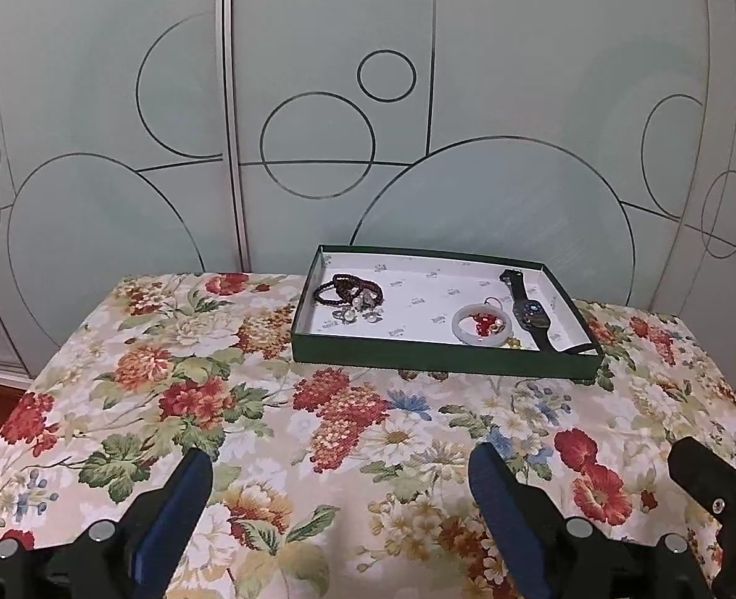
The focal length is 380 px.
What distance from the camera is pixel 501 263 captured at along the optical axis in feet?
1.679

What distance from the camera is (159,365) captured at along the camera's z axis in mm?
336

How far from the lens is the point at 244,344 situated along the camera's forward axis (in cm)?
37.3

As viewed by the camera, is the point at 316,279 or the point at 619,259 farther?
the point at 619,259

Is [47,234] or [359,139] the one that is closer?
[359,139]

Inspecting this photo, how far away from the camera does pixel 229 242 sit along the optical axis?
0.528m

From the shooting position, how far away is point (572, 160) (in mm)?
448

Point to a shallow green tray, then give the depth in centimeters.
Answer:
(435,362), 34.8 centimeters

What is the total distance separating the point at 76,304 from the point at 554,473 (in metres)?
0.802

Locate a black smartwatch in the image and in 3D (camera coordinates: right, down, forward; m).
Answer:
[529,312], at (0.193, 0.010, 0.424)

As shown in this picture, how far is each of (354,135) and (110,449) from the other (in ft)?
1.434

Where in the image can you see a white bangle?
(482, 325)

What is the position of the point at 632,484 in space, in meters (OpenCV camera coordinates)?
(0.237, 0.149, 0.241)

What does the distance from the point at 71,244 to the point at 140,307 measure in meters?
0.271

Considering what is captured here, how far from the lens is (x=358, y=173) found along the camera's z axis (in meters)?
0.476

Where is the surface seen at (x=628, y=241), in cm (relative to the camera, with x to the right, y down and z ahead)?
(42.0, -10.8, 50.0)

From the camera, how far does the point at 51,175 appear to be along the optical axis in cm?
44.4

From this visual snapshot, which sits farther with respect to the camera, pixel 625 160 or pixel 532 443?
pixel 625 160

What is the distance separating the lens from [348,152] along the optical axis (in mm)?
461

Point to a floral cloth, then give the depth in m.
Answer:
[275,432], 0.282 m

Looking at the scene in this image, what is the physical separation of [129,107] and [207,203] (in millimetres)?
198
